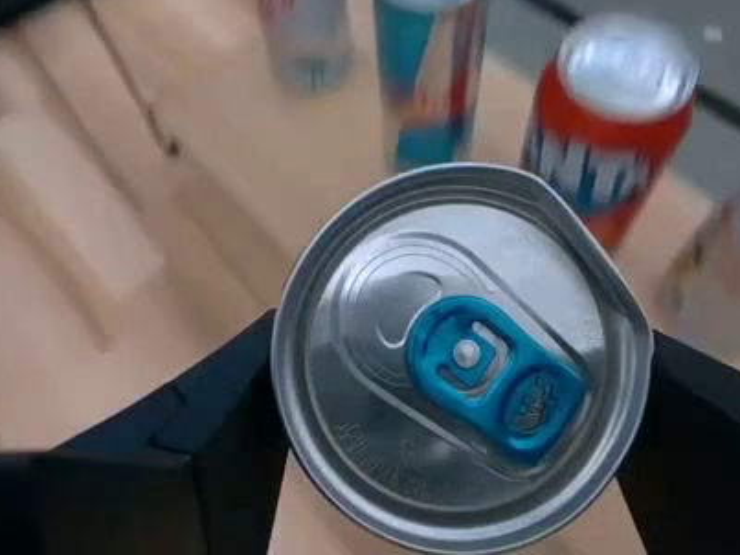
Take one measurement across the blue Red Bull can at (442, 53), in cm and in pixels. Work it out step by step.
Physical size ≈ 5.0 cm
Edge pixels: (377, 45), (481, 58)
Size in pixels = √((481 − 377)² + (58 − 45)²) = 105 px
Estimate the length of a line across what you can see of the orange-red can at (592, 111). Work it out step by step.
Physical size ≈ 6.2 cm
Edge pixels: (539, 80), (669, 157)
Size in pixels = √((669 − 539)² + (157 − 80)²) = 151 px
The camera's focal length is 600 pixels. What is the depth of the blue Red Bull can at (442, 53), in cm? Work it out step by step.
Distance from the camera = focal length × physical size ÷ size in pixels = 600 × 5.0 ÷ 105 = 28.6 cm
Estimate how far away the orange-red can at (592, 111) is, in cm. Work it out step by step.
Distance from the camera = focal length × physical size ÷ size in pixels = 600 × 6.2 ÷ 151 = 24.6 cm
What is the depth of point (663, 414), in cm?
8.0
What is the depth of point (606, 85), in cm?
23.6
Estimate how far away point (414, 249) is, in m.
0.086
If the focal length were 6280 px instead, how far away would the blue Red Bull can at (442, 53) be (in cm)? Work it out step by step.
Distance from the camera = focal length × physical size ÷ size in pixels = 6280 × 5.0 ÷ 105 = 299.0 cm
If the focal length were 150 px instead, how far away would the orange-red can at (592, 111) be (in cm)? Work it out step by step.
Distance from the camera = focal length × physical size ÷ size in pixels = 150 × 6.2 ÷ 151 = 6.2 cm
